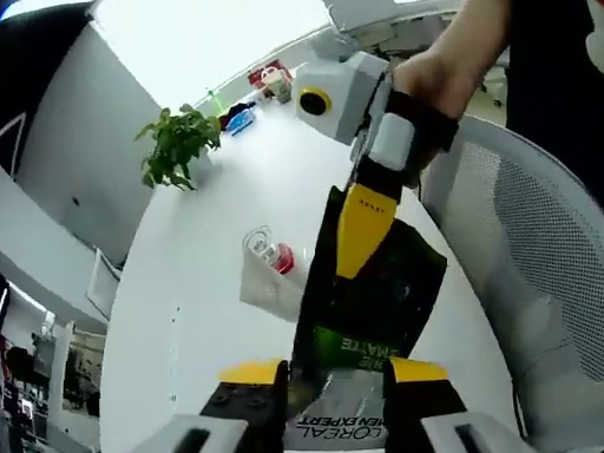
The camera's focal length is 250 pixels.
**Question:** Estimate how far from the lens the spot at pixel 198,202 is. [inches] Answer in JSON.
**Answer:** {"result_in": 34}

**Question:** How far away does the spot at pixel 363,211 sit from the point where this was shot (inches)? Answer in JSON.
**Answer:** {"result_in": 5}

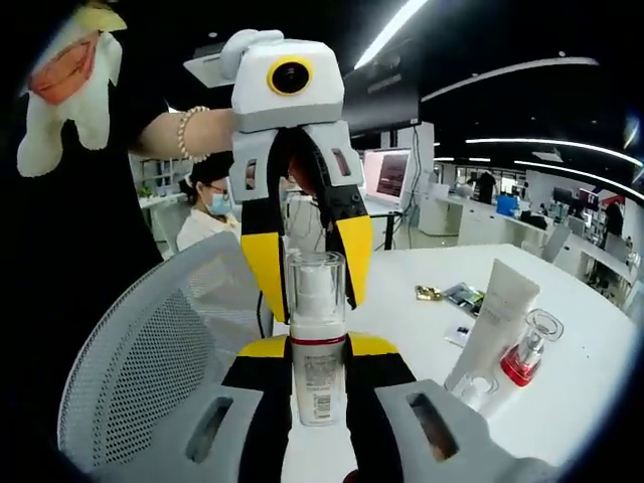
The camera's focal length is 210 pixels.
**Question:** Estimate how far from the lens the spot at pixel 425,103 is. [inches] Answer in JSON.
**Answer:** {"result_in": 123}

**Question:** How far away does the spot at pixel 459,346 sit from the point where this was shot (inches)? Answer in JSON.
**Answer:** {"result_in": 11}

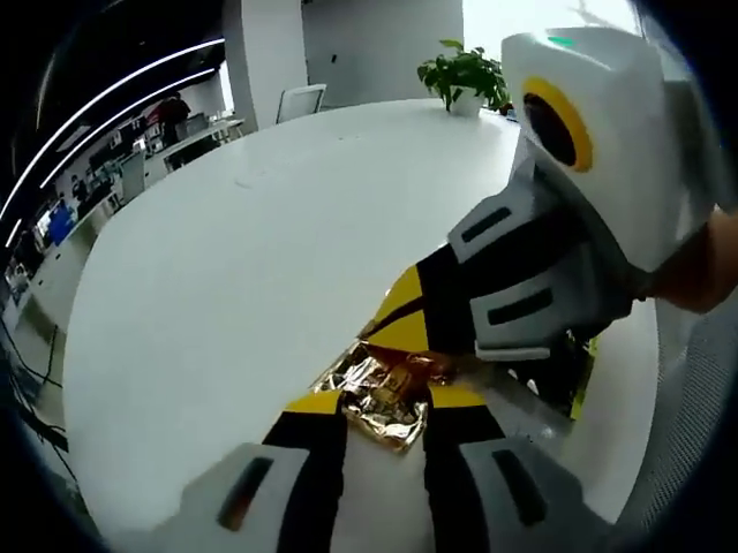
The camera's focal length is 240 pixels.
**Question:** Estimate how far from the lens the spot at pixel 444,181 is. [inches] Answer in JSON.
**Answer:** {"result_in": 12}

**Question:** How far away does the spot at pixel 315,131 sit from the point where this was shot (inches)? Answer in JSON.
**Answer:** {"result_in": 22}

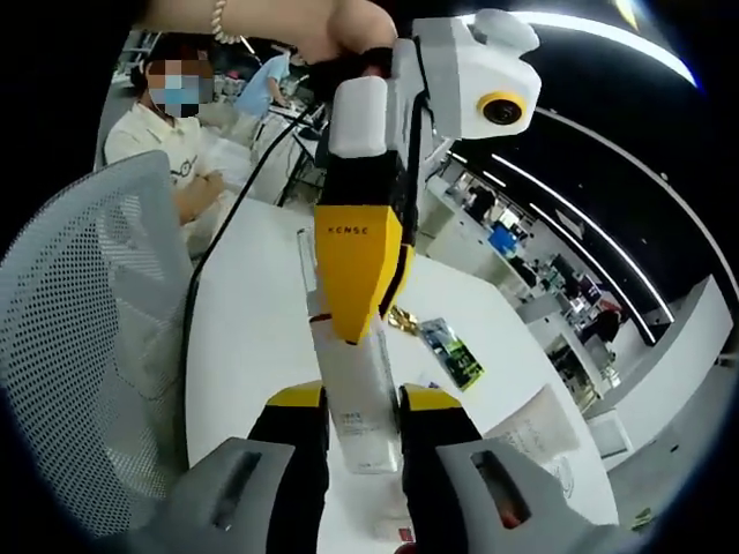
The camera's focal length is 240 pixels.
**Question:** Estimate how far from the lens the spot at pixel 244,150 is. [inches] Answer in JSON.
**Answer:** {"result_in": 53}

**Question:** How far away does the spot at pixel 360,261 sit from the point where this was shot (inches)? Answer in JSON.
**Answer:** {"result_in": 3}

